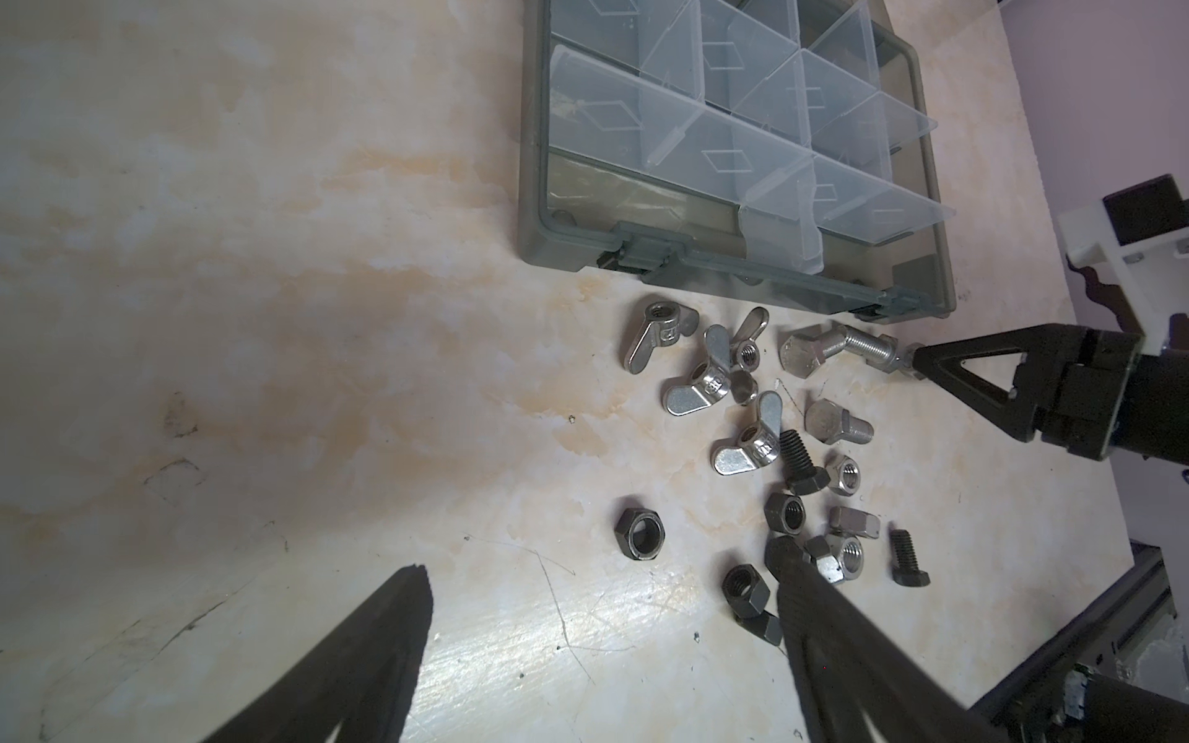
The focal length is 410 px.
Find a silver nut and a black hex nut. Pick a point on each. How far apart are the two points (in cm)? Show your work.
Silver nut: pixel (844, 545), depth ≈ 25.1 cm
Black hex nut: pixel (782, 509), depth ≈ 23.3 cm
Difference in the image plane ≈ 5.3 cm
Depth difference = 25.1 - 23.3 = 1.8 cm
Distance = sqrt(difference in the image plane^2 + depth difference^2) = sqrt(5.3^2 + 1.8^2) = 5.6 cm
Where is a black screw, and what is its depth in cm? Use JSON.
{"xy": [910, 576], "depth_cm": 27.4}
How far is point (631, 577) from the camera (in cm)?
20.0
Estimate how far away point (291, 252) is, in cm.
15.8
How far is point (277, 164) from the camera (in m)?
0.161
